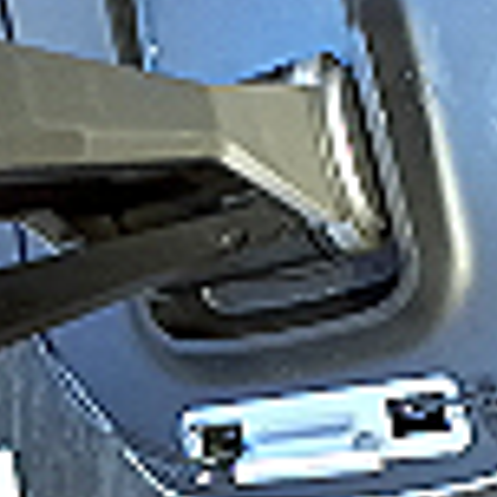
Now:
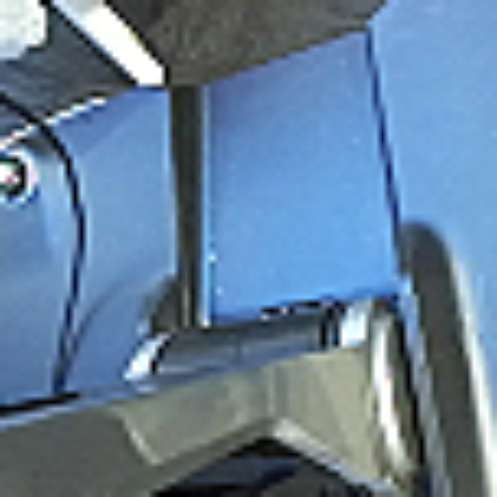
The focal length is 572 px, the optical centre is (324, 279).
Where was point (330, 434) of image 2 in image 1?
[282, 167]
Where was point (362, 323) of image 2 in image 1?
[311, 71]
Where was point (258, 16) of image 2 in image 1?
out of view
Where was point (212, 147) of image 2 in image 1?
out of view
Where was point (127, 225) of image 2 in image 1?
[56, 24]
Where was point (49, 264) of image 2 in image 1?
out of view
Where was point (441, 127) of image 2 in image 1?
out of view
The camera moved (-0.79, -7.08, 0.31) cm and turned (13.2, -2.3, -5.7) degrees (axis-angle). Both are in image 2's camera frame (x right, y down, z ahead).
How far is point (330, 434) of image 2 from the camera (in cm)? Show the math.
Match in image 1: (282, 167)
Lens distortion: small
Without the rotation = (282, 167) rotated by (-13.2, 2.3, 5.7) degrees = (310, 298)
Parallax in y = 298 - 434 = -136 px
Pixels from centre = 298 - 279 = 19 px
Depth = (focal length × move down - pixels from centre × move ahead) / parallax = (572 × (-7.08) - 19 × 0.31) / (-136) = (-4049.76 - 5.89) / (-136) = -4055.65 / (-136) = 29.8 cm
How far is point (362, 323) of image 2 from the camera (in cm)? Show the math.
Match in image 1: (311, 71)
Lens distortion: small
Without the rotation = (311, 71) rotated by (-13.2, 2.3, 5.7) degrees = (347, 212)
Parallax in y = 212 - 323 = -111 px
Pixels from centre = 212 - 279 = -67 px
Depth = (focal length × move down - pixels from centre × move ahead) / parallax = (572 × (-7.08) - (-67) × 0.31) / (-111) = (-4049.76 - (-20.77)) / (-111) = -4028.99 / (-111) = 36.3 cm
